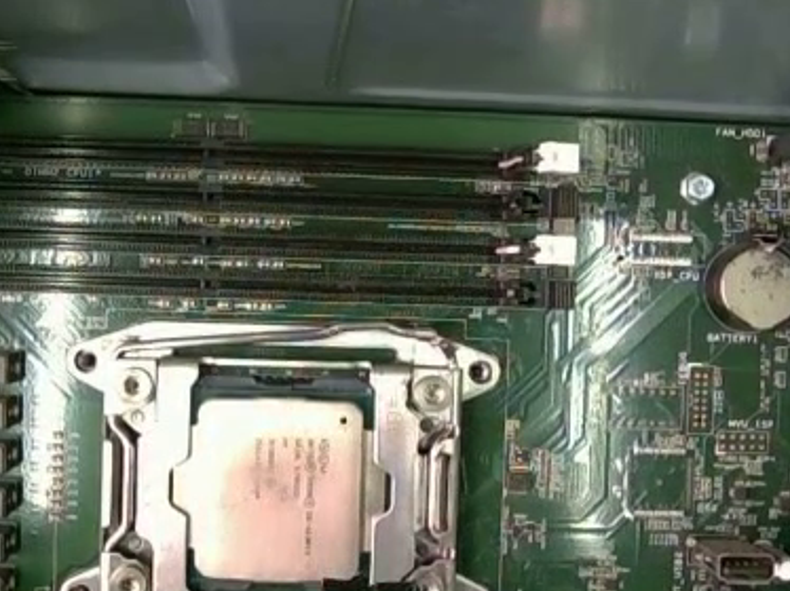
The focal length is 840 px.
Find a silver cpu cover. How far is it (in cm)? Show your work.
Pixel: (281, 454)
Edge pixels: (102, 482), (457, 482)
Apparent size = 457 - 102 = 355 px
Physical size ≈ 8.3 cm
Depth = focal length · physical size / apparent size = 840 · 8.3 / 355 = 19.6 cm
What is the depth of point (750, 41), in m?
0.15
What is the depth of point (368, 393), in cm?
19.6
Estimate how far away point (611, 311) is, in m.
0.20
